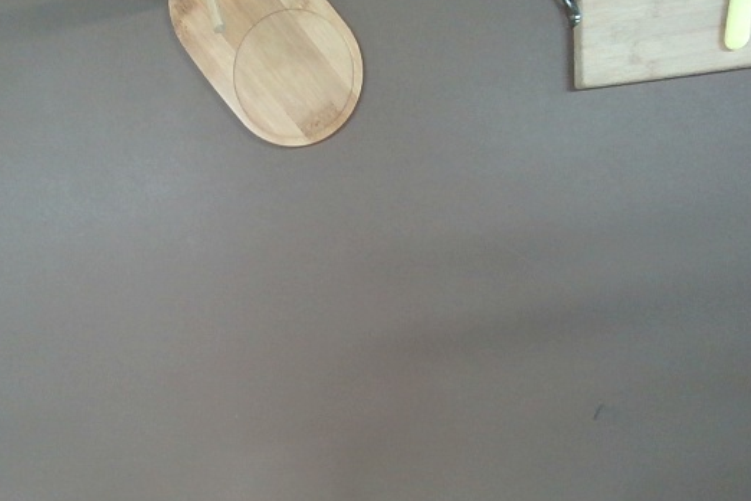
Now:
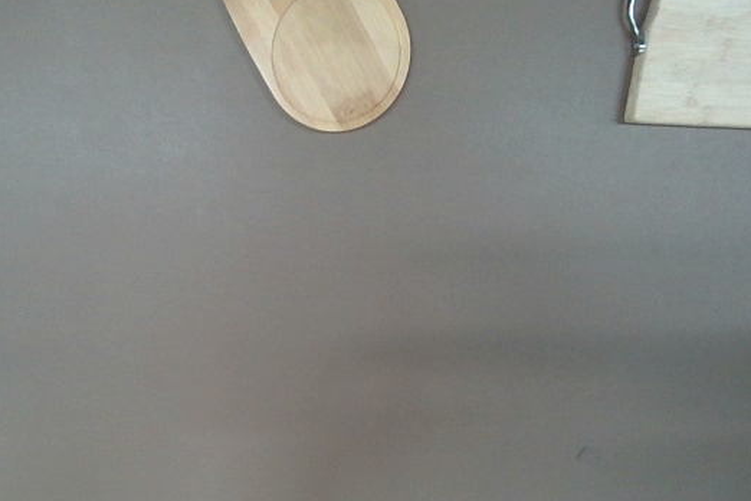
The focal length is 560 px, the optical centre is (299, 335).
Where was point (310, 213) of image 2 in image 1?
[294, 225]
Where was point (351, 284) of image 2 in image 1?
[345, 285]
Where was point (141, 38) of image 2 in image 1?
[113, 91]
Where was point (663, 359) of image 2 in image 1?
[660, 307]
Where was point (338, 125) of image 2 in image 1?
[307, 139]
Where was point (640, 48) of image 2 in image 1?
[576, 18]
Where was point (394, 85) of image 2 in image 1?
[352, 93]
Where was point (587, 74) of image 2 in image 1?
[532, 51]
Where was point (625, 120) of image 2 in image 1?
[575, 87]
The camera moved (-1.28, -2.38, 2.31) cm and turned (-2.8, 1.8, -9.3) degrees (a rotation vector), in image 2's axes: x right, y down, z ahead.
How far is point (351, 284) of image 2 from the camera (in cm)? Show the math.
Match in image 1: (345, 285)
Lens distortion: small
With the camera's turn undone = (345, 285) rotated by (2.8, -1.8, 9.3) degrees = (337, 264)
Disparity in y = 264 - 284 = -20 px
Pixels from centre = 264 - 335 = -71 px
Depth = (focal length · move down - pixels from centre · move ahead) / disparity = (560 · (-2.38) - (-71) · 2.31) / (-20) = (-1332.8 - (-164.01)) / (-20) = -1168.79 / (-20) = 58.4 cm
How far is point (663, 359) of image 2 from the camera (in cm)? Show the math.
Match in image 1: (660, 307)
Lens distortion: small
With the camera's turn undone = (660, 307) rotated by (2.8, -1.8, 9.3) degrees = (638, 337)
Disparity in x = 638 - 663 = -25 px
Pixels from centre = 638 - 299 = 339 px
Depth = (focal length · move right - pixels from centre · move ahead) / disparity = (560 · (-1.28) - 339 · 2.31) / (-25) = (-716.8 - 783.09) / (-25) = -1499.89 / (-25) = 60.0 cm
